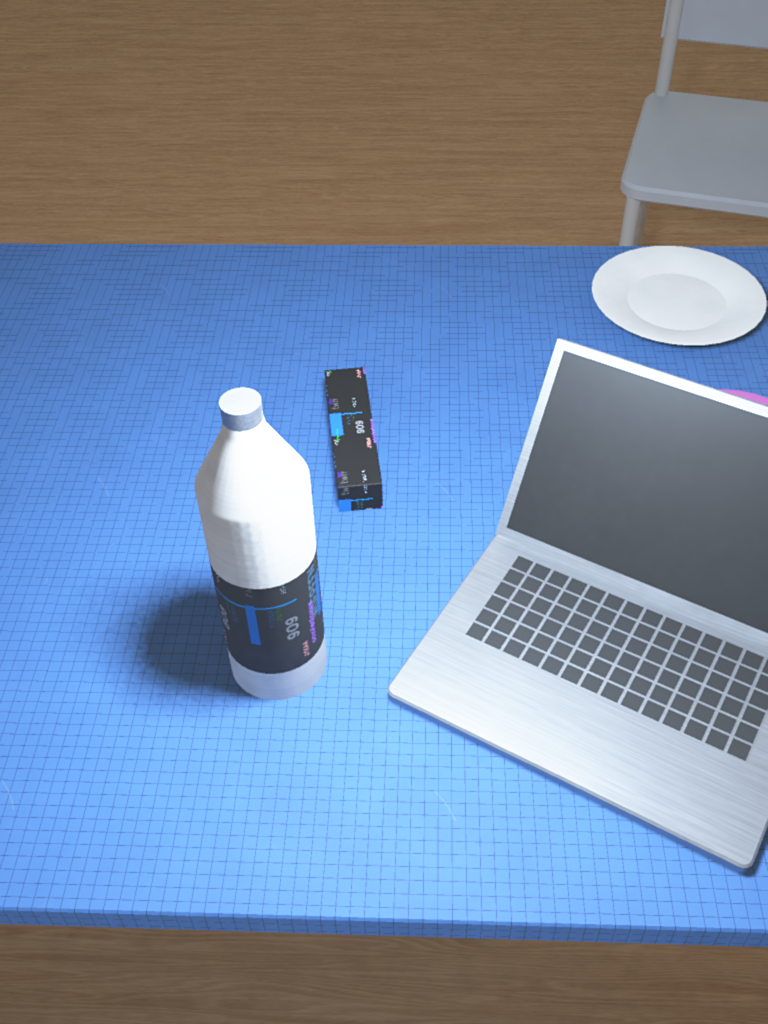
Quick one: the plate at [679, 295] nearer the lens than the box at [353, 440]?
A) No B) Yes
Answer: A)
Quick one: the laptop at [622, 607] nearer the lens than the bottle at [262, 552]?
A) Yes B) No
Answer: B)
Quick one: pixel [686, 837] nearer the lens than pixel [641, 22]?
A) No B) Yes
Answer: B)
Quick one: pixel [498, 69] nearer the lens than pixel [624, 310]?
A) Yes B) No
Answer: B)
